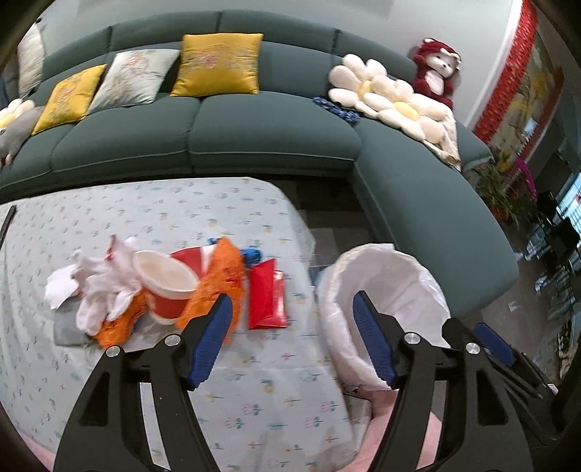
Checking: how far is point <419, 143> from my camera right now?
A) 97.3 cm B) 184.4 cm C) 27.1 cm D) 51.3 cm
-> A)
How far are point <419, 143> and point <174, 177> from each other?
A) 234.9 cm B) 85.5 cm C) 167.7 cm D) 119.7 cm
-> D)
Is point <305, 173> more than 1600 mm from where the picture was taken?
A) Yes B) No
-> B)
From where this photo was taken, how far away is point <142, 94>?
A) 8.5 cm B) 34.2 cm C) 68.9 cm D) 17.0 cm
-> C)
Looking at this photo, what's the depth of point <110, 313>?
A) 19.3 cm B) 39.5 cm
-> A)
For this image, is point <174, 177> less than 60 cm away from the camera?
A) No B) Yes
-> A)
